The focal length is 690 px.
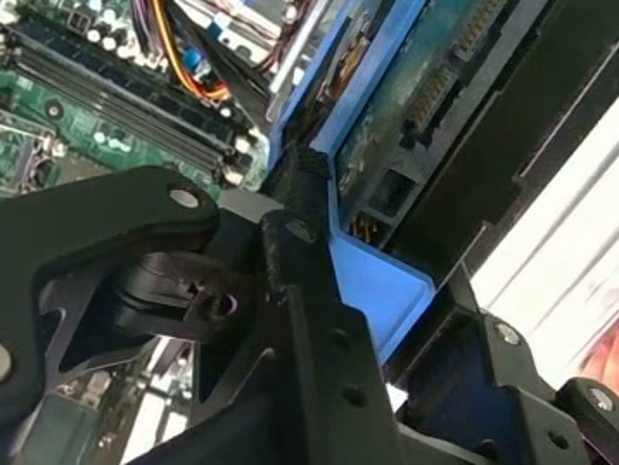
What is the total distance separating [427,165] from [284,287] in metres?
0.04

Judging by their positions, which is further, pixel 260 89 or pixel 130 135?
pixel 130 135

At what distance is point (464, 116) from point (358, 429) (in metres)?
0.06

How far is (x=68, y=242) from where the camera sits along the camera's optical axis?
0.296ft

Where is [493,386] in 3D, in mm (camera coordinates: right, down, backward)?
(30, 25, -109)

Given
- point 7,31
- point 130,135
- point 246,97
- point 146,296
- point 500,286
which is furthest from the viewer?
point 500,286

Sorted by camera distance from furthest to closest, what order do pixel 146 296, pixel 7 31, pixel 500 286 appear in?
pixel 500 286, pixel 7 31, pixel 146 296

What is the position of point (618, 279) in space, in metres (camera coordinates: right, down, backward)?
(0.216, 0.033, -0.473)

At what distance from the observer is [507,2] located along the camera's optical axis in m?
0.10

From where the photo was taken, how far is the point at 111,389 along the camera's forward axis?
477 mm

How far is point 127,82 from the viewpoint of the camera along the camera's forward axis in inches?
15.26

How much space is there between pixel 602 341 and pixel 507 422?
0.43 meters

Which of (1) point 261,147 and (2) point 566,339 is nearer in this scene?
(1) point 261,147

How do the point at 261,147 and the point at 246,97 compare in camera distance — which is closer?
the point at 246,97

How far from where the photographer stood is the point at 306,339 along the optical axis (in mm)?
88

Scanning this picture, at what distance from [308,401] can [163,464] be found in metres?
0.02

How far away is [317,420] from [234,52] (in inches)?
11.53

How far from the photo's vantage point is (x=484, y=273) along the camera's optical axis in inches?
18.63

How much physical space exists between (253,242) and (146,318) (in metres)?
0.02

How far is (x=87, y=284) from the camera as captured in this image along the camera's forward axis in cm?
9.6

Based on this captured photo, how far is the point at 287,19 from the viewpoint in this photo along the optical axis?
33.1 cm

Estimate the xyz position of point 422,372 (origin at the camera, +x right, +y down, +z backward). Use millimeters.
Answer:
(22, 28, -135)

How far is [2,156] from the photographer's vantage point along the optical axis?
0.42 m
